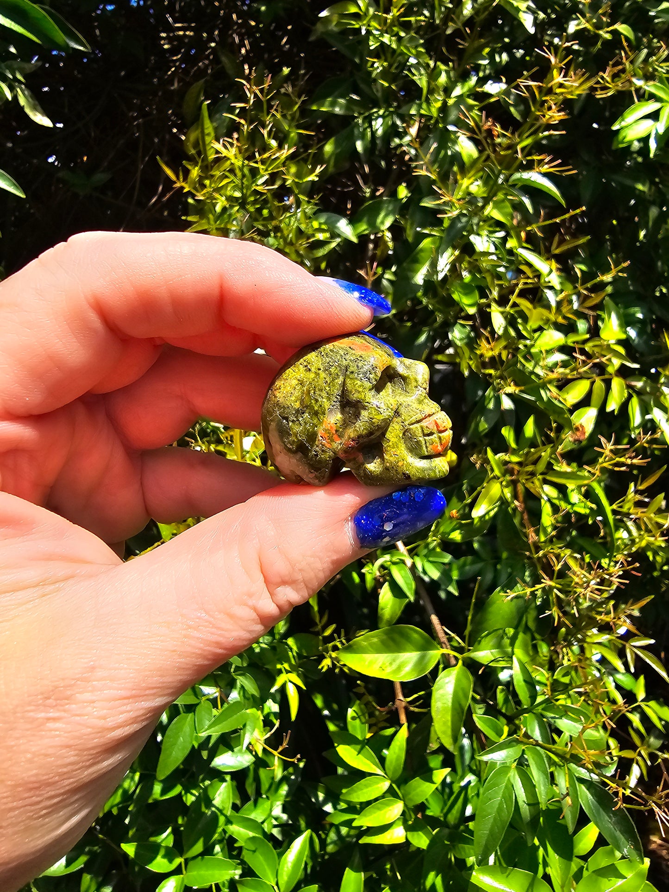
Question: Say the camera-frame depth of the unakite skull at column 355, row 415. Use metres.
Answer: The camera is 0.174 m from the unakite skull at column 355, row 415.

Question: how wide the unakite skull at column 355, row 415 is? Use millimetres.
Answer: About 30 mm across.

